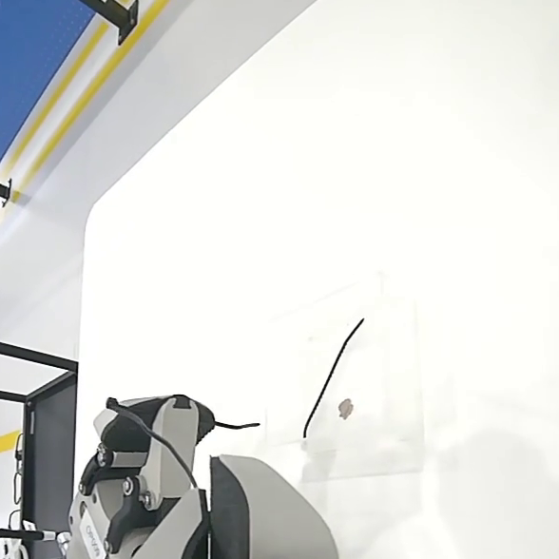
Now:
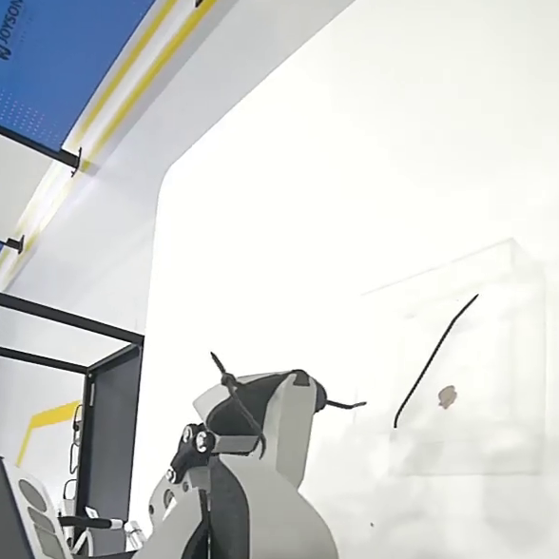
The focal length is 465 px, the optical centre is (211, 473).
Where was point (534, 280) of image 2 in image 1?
[407, 306]
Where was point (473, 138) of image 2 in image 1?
[354, 183]
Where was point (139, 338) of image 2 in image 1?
[74, 366]
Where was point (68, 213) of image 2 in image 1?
[1, 243]
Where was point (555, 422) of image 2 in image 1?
[429, 426]
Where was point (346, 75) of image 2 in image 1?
[248, 124]
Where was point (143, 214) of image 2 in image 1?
[78, 242]
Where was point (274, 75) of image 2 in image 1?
[187, 121]
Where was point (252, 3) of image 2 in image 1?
[175, 40]
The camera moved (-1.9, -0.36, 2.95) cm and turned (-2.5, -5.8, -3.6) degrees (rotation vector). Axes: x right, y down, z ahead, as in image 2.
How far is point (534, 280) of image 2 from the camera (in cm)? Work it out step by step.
Match in image 1: (407, 306)
Lens distortion: too large to triangulate
Estimated depth ~ 24.8 cm
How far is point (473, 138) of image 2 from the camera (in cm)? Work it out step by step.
Match in image 1: (354, 183)
Lens distortion: too large to triangulate
Estimated depth ~ 28.2 cm
